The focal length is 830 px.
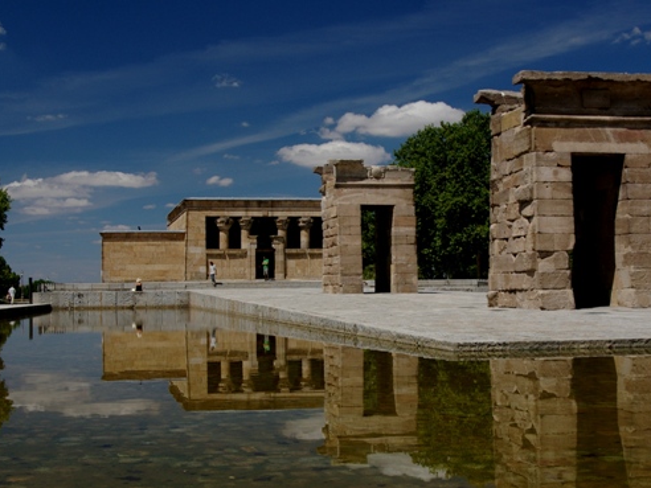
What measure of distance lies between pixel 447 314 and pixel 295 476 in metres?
11.2

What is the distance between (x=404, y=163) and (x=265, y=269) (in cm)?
1218

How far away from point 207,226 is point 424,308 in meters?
38.0

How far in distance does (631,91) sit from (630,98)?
0.16 m

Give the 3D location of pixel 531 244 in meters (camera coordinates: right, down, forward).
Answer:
(3.99, 0.00, 16.38)

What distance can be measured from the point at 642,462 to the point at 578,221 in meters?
15.5

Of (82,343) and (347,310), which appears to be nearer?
(82,343)

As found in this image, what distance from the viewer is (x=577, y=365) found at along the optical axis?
27.1 feet

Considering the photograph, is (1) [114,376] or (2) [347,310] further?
(2) [347,310]

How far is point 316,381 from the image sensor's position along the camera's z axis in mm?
7550

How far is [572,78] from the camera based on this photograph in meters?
16.3

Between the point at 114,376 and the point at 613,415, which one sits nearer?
the point at 613,415

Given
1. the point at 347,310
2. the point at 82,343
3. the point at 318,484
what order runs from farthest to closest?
1. the point at 347,310
2. the point at 82,343
3. the point at 318,484

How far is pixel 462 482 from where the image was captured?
383 cm

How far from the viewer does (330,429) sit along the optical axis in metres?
5.17

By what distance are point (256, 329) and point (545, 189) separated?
6.19 m

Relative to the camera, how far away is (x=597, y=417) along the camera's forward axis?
5.40 metres

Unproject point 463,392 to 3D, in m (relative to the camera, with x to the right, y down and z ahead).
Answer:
(1.08, 1.16, 6.55)

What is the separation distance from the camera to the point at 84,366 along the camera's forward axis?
9610 mm

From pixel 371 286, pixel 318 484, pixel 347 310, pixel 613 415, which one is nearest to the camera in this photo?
pixel 318 484

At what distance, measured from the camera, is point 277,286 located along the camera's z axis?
42.1 meters

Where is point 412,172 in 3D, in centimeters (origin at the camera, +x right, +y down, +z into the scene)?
(291, -241, 2823)

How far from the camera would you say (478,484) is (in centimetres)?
379
